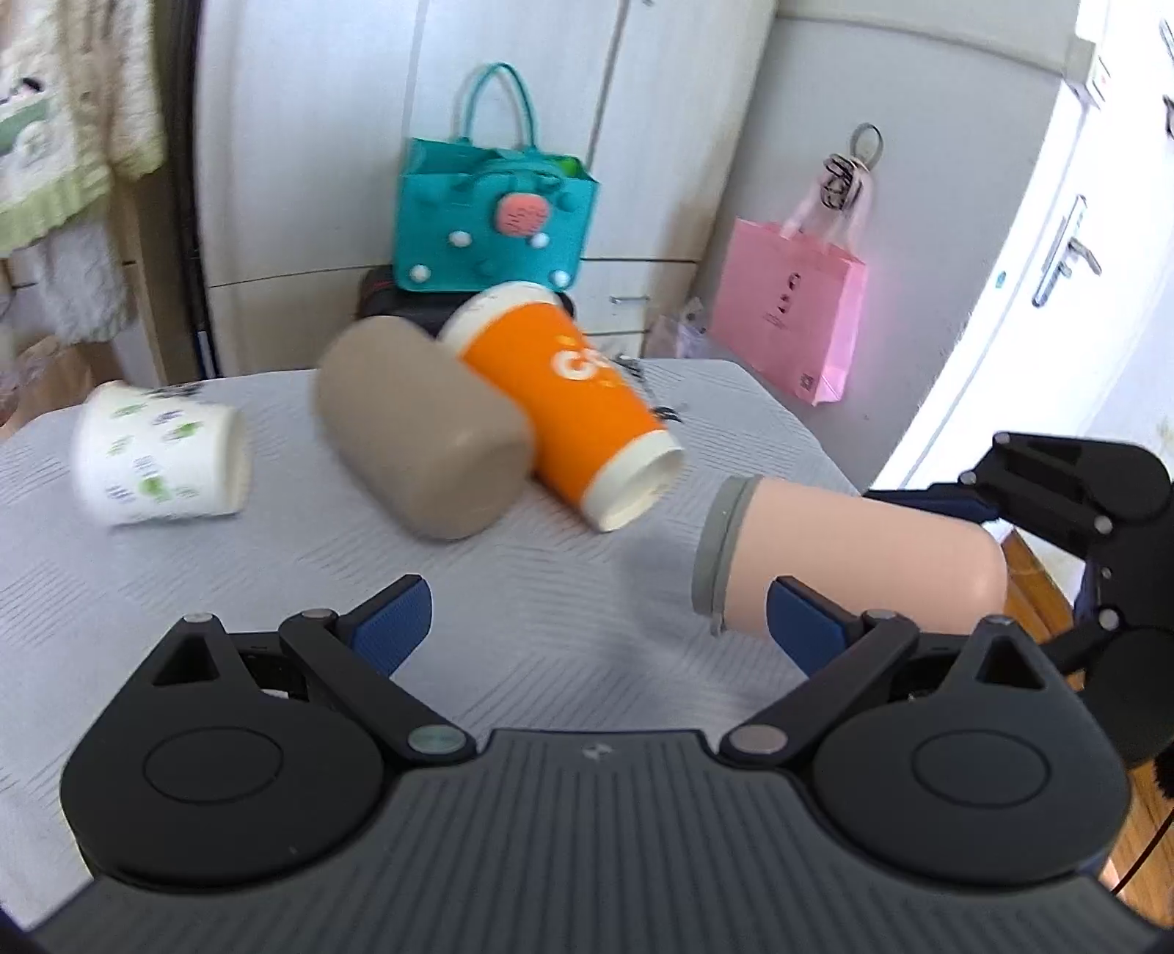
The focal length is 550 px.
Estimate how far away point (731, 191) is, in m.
1.08
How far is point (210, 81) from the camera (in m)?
0.51
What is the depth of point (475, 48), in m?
0.68
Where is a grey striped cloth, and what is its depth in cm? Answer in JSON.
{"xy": [558, 588], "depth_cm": 25.5}
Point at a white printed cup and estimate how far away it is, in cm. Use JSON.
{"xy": [162, 456], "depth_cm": 18.7}
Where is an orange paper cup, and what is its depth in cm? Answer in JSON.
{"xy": [580, 401], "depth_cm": 26.9}
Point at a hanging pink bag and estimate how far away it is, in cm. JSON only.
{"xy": [789, 309], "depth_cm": 89.3}
